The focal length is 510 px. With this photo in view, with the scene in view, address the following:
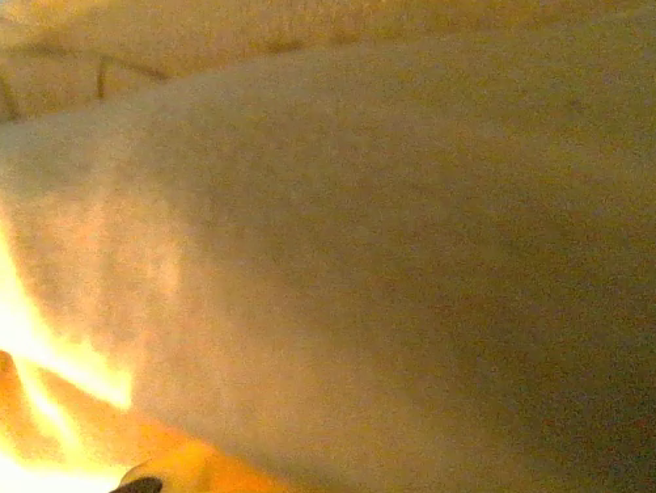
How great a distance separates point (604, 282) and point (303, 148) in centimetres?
4.7

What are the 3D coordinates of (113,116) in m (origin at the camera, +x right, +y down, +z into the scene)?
(-0.043, -0.026, 0.100)

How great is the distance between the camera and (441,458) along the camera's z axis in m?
0.067

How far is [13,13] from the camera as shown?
6.01 inches

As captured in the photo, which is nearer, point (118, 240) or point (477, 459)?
point (477, 459)

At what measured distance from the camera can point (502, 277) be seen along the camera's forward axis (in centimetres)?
7.1

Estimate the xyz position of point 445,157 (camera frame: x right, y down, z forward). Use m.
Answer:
(0.018, -0.013, 0.077)

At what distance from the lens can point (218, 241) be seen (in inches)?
3.18

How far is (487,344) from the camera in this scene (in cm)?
6.9

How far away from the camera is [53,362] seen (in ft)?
0.307

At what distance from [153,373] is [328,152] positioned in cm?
4.6

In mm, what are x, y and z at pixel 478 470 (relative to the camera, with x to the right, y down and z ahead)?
(19, 28, 65)

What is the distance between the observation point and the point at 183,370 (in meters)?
0.081

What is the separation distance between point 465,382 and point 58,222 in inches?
2.99

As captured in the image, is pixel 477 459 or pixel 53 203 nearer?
pixel 477 459

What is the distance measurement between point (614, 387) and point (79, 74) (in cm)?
14.4

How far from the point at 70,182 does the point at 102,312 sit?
0.026 meters

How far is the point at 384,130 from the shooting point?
0.081m

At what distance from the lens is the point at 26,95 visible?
15.1 centimetres

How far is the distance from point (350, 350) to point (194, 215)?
0.110 feet
